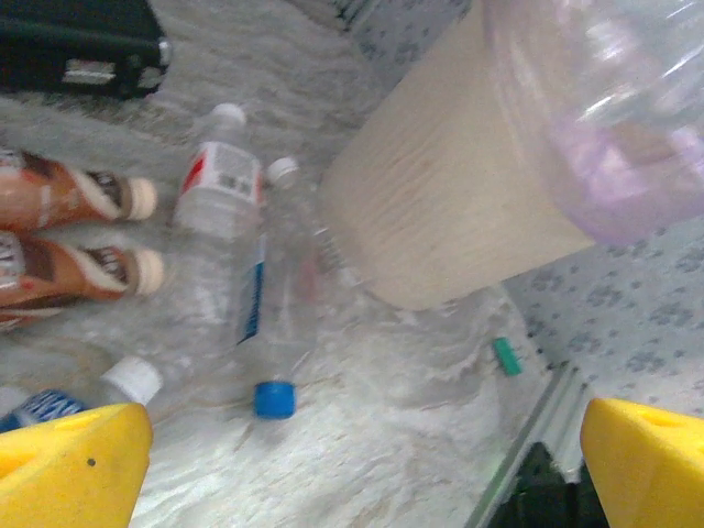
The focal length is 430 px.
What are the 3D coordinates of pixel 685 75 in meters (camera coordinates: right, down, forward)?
(0.188, -0.108, 0.245)

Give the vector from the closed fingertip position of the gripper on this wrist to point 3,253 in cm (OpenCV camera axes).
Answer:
(-19.0, -4.1, 13.4)

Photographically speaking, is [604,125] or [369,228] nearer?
[604,125]

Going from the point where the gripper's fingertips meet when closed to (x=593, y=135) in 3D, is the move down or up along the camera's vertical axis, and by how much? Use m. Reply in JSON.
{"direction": "up", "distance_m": 0.115}

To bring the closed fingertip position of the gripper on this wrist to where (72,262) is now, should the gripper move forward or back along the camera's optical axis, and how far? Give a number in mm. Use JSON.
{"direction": "forward", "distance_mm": 165}

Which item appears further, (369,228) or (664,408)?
(664,408)

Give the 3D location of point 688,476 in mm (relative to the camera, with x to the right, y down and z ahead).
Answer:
(50, 32, 64)

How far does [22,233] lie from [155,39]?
7.44 inches

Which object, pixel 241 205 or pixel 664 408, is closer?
pixel 241 205

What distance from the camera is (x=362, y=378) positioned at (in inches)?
16.50

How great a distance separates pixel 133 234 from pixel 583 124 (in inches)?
12.96

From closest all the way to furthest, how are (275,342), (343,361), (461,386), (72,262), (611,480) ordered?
(611,480)
(72,262)
(275,342)
(343,361)
(461,386)

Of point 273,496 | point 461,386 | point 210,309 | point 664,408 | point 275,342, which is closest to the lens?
point 273,496

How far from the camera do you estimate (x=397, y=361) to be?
46.1cm

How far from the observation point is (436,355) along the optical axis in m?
0.504

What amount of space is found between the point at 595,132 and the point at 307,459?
0.316 metres

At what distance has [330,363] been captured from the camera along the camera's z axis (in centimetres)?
40.4

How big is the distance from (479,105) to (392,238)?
148mm

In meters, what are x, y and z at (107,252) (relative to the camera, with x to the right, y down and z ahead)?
(-0.165, -0.008, 0.282)

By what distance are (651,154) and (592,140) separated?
39 millimetres

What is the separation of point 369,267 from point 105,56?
0.947 ft

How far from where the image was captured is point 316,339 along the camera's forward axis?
40.5cm

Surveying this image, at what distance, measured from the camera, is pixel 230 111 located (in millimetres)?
398

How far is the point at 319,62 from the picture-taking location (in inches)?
24.34

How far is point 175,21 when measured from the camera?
0.468 m

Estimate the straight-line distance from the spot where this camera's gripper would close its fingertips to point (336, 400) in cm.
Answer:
31.0

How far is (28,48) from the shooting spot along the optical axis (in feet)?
0.961
